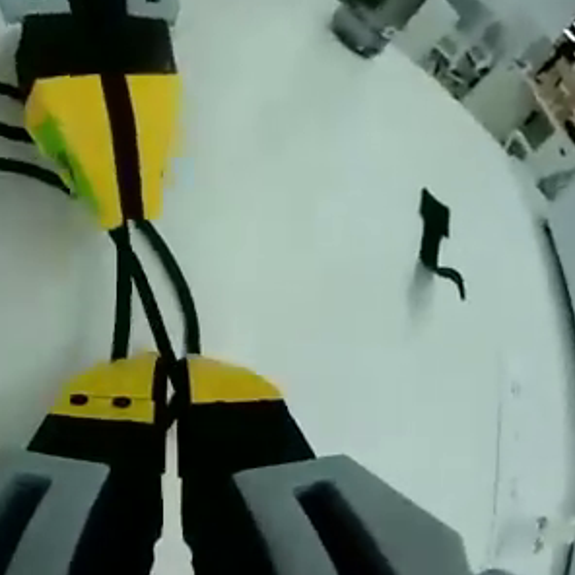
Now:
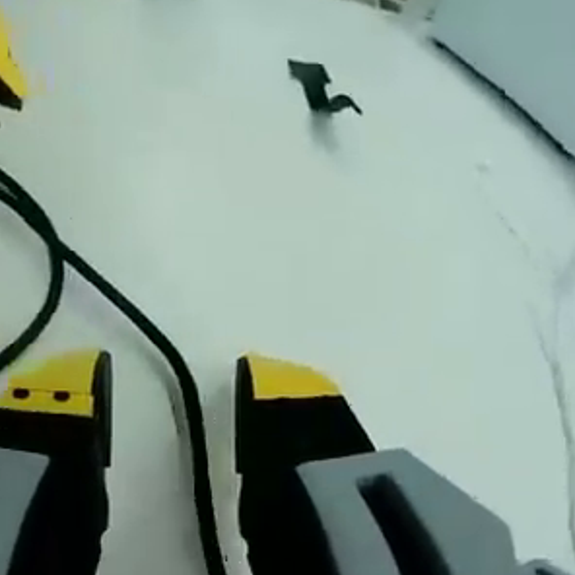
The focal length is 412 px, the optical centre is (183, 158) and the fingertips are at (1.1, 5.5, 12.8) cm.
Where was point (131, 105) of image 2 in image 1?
[267, 168]
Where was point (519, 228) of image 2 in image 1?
[505, 464]
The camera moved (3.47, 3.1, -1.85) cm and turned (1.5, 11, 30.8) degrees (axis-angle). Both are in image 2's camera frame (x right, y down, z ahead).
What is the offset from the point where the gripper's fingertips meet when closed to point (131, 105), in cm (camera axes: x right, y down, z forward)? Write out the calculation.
Match in image 1: (267, 168)
Lens distortion: small
Without the rotation = (267, 168) rotated by (-1.5, -11, -30.8) degrees = (187, 155)
Shift in x = 187 - 131 = 56 px
Pixels from centre = 187 - 183 = 4 px
Depth = (focal length * move right - pixels from centre * move ahead) / shift = (412 * 3.47 - 4 * (-1.85)) / 56 = (1429.64 - (-7.4)) / 56 = 1437.04 / 56 = 25.7 cm
Right of the camera = (x - centre x) * depth / focal length = (131 - 183) * 25.7 / 412 = -3.2 cm
Down from the camera = (y - centre y) * depth / focal length = (105 - 158) * 25.7 / 412 = -3.3 cm
Offset = (right, down, depth) - fingertips = (-3.2, -3.3, 25.7) - (1.1, 5.5, 12.8) = (-4.3, -8.8, 12.9) cm
Between the fingers? no
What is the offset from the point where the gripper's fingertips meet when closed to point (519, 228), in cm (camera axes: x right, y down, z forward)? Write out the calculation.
Match in image 1: (505, 464)
Lens distortion: too large to triangulate
Depth by eye ~ 22.4 cm
Right of the camera ~ 24.6 cm
Down from the camera ~ 5.1 cm
Offset = (right, down, depth) - fingertips = (24.6, 5.1, 22.4) - (1.1, 5.5, 12.8) = (23.5, -0.4, 9.6) cm
Between the fingers? no
